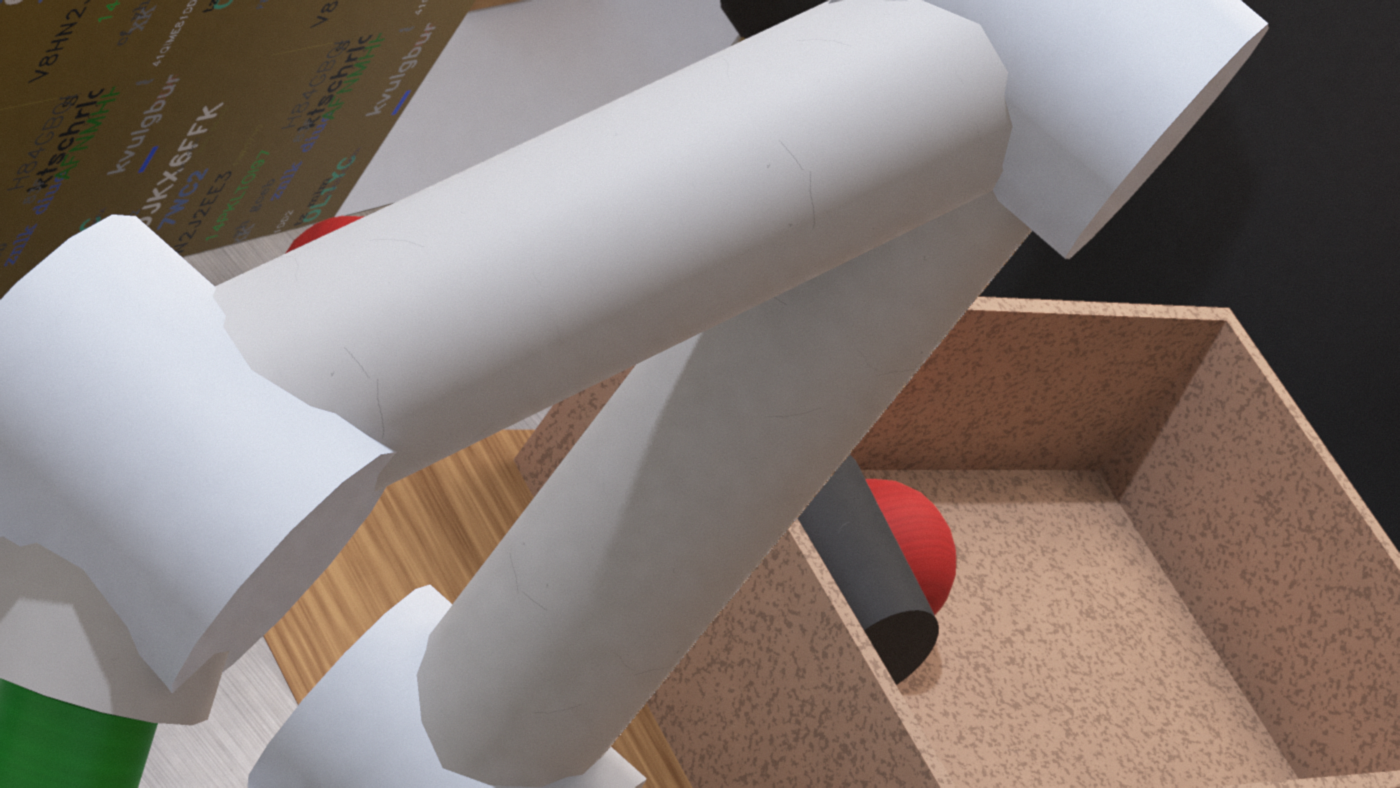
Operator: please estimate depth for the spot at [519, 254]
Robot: Approximately 1.091 meters.
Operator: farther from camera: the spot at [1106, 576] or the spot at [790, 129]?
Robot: My answer is the spot at [1106, 576].
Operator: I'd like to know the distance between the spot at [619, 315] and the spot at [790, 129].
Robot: approx 0.077 meters
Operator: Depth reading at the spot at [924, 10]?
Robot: 1.137 meters, roughly.
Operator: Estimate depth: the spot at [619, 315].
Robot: The depth is 1.104 meters.
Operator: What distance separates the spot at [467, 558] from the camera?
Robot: Roughly 1.650 meters from the viewpoint.
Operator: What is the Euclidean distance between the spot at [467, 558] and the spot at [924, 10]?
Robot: 0.574 meters
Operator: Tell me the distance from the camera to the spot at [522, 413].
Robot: Looks like 1.116 meters.
